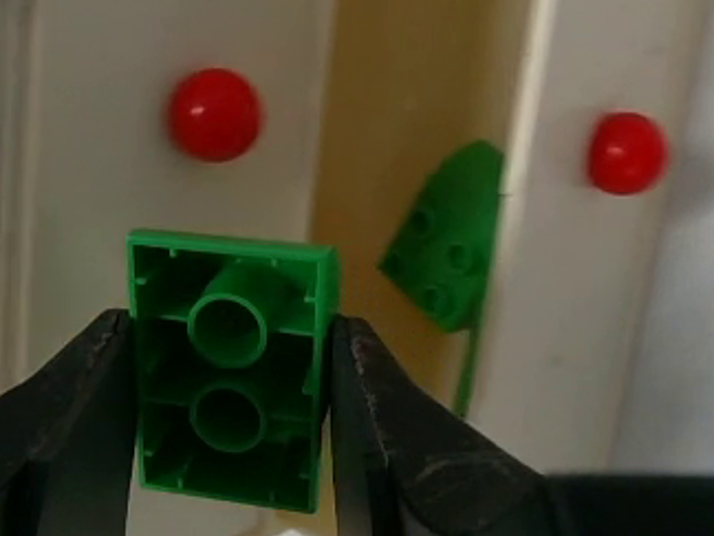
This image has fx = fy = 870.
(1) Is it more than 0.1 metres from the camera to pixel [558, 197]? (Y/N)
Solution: Y.
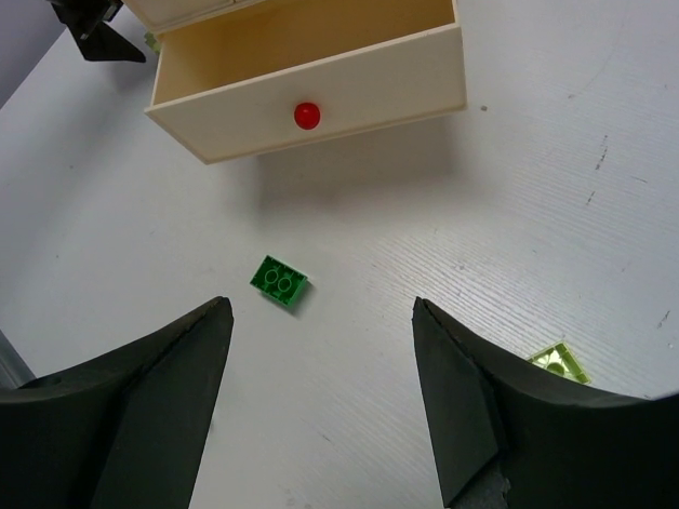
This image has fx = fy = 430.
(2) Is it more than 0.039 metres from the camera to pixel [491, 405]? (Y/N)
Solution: Y.
